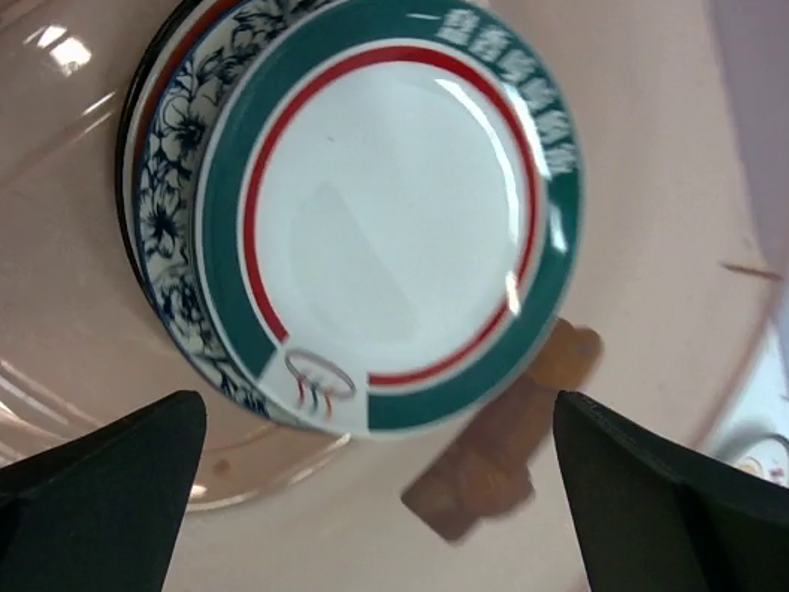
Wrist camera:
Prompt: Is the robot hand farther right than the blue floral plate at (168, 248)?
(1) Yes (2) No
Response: (1) Yes

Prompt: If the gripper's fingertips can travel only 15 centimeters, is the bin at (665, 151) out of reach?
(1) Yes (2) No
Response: (1) Yes

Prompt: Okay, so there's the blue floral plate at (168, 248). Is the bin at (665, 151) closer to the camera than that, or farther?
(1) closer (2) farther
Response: (2) farther

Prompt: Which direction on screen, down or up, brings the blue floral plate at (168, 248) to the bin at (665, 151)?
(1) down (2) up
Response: (2) up

